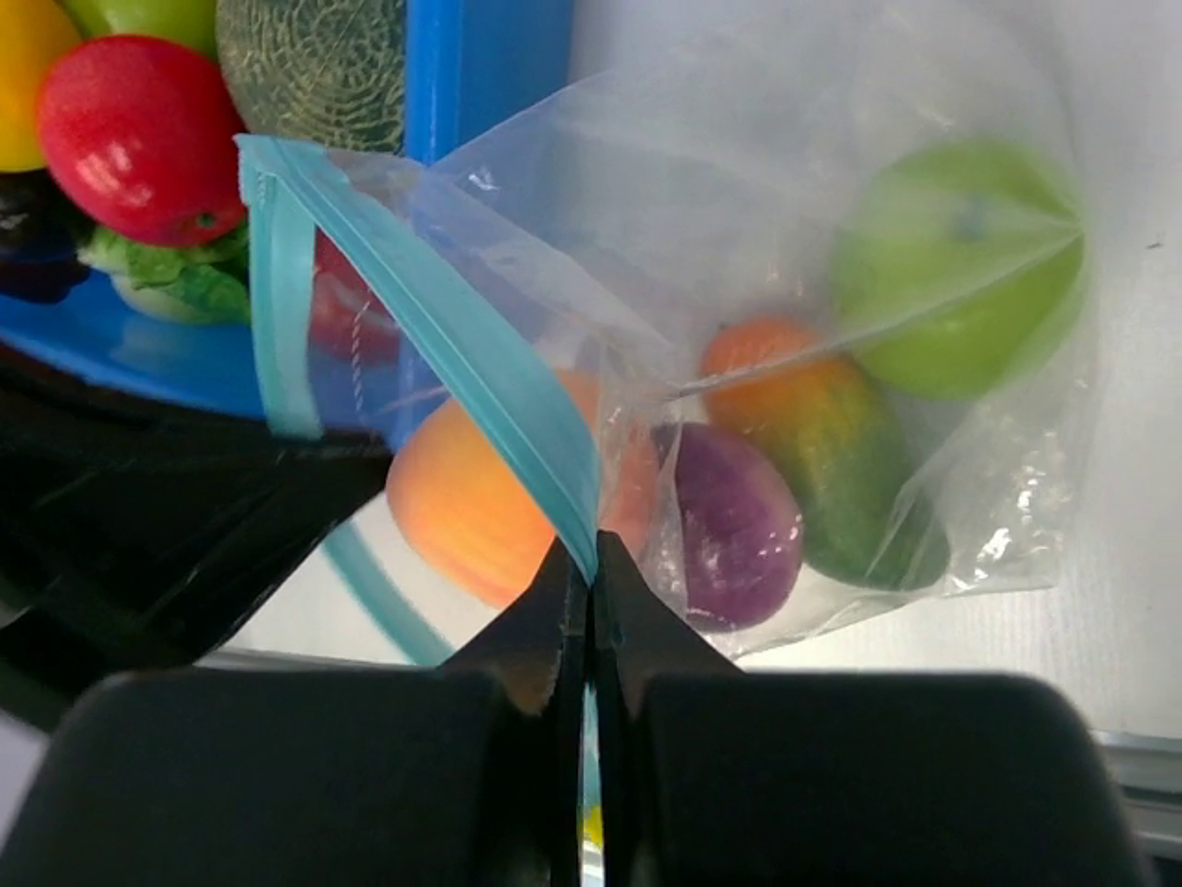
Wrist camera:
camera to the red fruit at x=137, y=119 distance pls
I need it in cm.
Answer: Depth: 27.1 centimetres.
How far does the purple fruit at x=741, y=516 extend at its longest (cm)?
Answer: Approximately 6.7 centimetres.
